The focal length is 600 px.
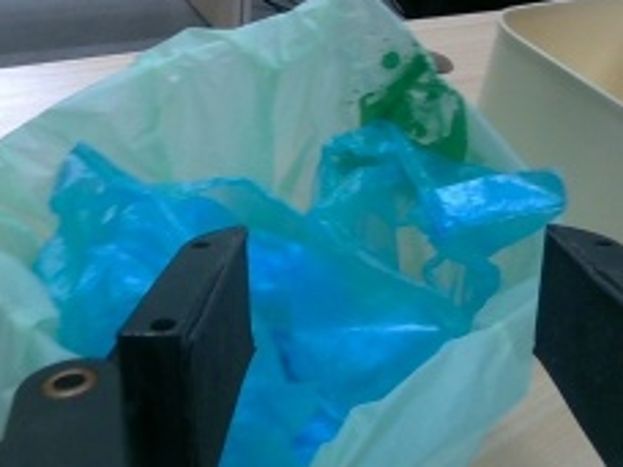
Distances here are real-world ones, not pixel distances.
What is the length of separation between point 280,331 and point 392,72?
11.9 centimetres

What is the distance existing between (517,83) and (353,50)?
81 millimetres

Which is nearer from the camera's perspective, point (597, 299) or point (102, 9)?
point (597, 299)

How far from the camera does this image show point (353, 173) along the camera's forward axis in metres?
0.238

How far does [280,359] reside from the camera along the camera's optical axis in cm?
19.6

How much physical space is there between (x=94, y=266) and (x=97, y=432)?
0.443 ft

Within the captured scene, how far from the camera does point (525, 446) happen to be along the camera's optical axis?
27.4cm

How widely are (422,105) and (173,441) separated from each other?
19.9 centimetres

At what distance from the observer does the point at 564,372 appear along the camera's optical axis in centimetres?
9.3

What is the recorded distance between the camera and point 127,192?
206 mm

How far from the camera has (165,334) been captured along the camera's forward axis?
0.072 metres

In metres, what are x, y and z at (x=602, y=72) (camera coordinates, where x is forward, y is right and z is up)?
(0.361, 0.184, 0.102)

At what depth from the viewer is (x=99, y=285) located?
18.1 centimetres

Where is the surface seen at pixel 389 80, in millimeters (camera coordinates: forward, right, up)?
(250, 33, 65)

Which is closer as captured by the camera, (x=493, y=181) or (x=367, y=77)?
(x=493, y=181)

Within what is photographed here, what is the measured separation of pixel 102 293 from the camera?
0.179 meters

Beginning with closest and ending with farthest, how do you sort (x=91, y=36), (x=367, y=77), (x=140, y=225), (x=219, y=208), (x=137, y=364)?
(x=137, y=364) → (x=140, y=225) → (x=219, y=208) → (x=367, y=77) → (x=91, y=36)

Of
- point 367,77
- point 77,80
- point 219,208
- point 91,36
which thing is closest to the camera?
point 219,208

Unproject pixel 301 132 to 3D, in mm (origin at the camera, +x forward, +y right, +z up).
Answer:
(266, -4, 45)

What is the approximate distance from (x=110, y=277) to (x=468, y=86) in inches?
16.92

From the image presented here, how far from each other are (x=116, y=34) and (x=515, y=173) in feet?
6.277

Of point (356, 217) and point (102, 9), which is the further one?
point (102, 9)

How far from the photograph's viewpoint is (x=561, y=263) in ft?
0.308
